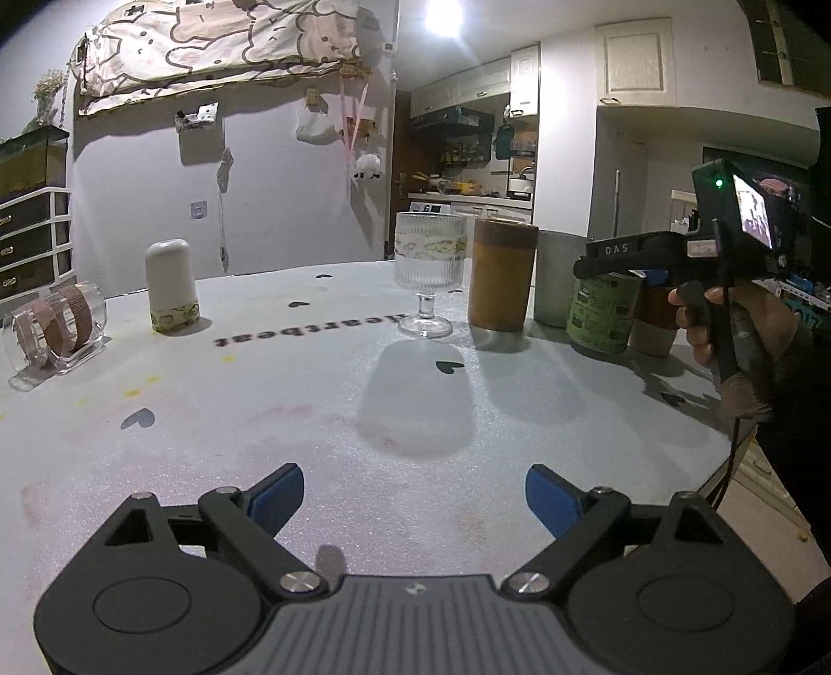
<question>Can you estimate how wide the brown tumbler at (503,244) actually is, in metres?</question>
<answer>0.07 m</answer>
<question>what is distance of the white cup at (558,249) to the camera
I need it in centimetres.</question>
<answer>40 cm</answer>
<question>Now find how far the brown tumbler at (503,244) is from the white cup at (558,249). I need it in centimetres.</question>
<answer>8 cm</answer>
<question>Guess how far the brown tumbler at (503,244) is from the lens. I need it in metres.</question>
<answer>0.38 m</answer>
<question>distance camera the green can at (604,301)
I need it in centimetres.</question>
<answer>33 cm</answer>
